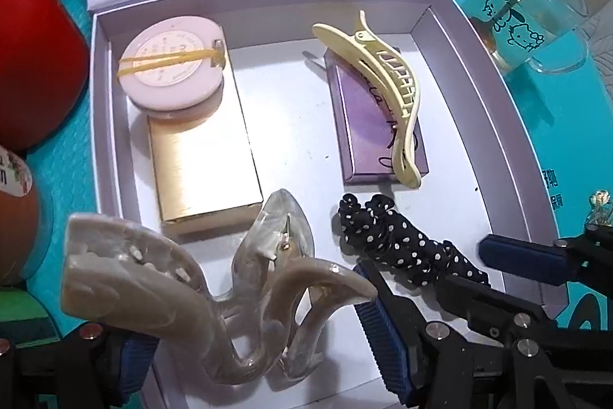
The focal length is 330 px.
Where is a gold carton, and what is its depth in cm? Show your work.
Position in the image: (203, 158)
Edges: (151, 155), (248, 139)
Apparent span = √((248 - 151)² + (155 - 139)²) = 98 px
True span ≈ 4.3 cm
Depth = focal length × true span / apparent span = 330 × 4.3 / 98 = 14.5 cm
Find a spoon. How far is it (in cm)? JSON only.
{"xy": [484, 25], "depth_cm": 19.5}
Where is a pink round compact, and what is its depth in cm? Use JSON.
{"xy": [185, 87], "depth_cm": 13.6}
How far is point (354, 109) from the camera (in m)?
0.180
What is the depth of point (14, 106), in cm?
13.8
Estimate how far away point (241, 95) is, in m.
0.193
